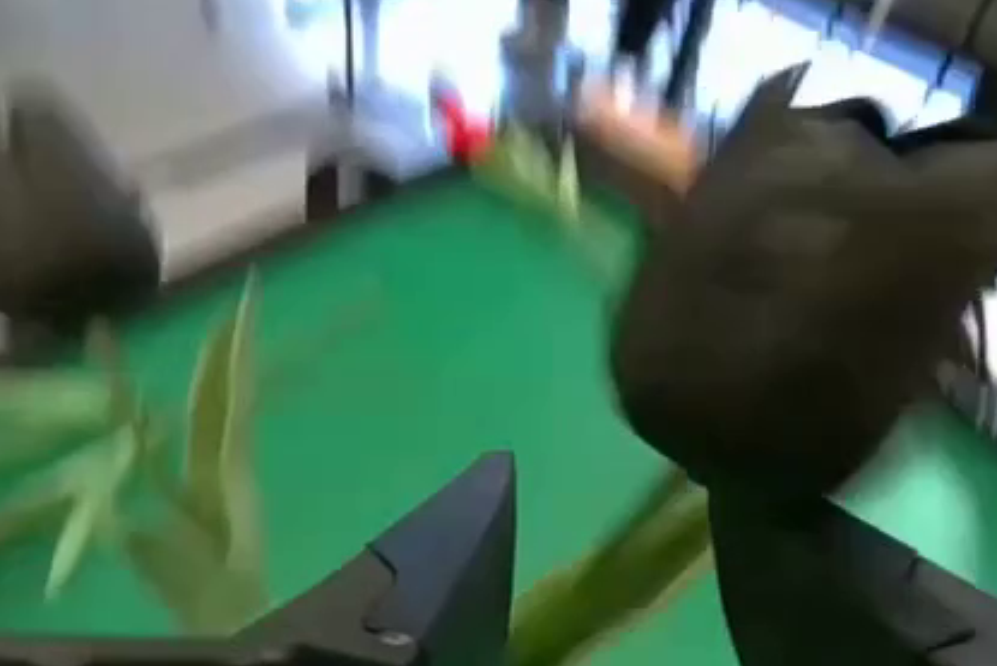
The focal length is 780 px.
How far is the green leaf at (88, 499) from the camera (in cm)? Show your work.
Real size ≈ 8.6 cm
Opposite edges: (52, 597), (110, 441)
Size in the image = √((110 - 52)² + (597 - 441)²) = 166 px
Distance = focal length · real size / size in the image = 780 · 8.6 / 166 = 40.4 cm
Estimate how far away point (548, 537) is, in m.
0.45
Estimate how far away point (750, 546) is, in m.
0.08
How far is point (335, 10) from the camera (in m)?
2.57
